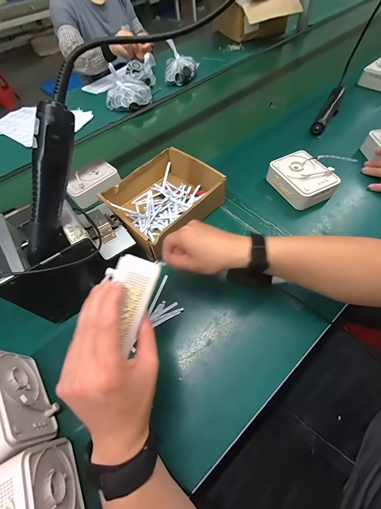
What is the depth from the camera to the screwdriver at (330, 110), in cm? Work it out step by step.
Opposite edges: (344, 87), (313, 134)
Real span across the view ≈ 16.1 cm
Apparent span = sqrt((344 - 313)^2 + (134 - 87)^2) = 56 px
Focal length ≈ 220 px
Distance from the camera = focal length * real span / apparent span = 220 * 16.1 / 56 = 63.3 cm
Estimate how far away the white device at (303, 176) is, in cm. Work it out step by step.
Opposite edges: (283, 156), (326, 200)
Real span across the view ≈ 13.7 cm
Apparent span = sqrt((326 - 283)^2 + (200 - 156)^2) = 62 px
Distance from the camera = focal length * real span / apparent span = 220 * 13.7 / 62 = 48.6 cm
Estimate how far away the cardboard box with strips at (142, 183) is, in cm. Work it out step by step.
Opposite edges: (136, 241), (219, 171)
Real span across the view ≈ 23.2 cm
Apparent span = sqrt((219 - 136)^2 + (241 - 171)^2) = 109 px
Distance from the camera = focal length * real span / apparent span = 220 * 23.2 / 109 = 46.8 cm
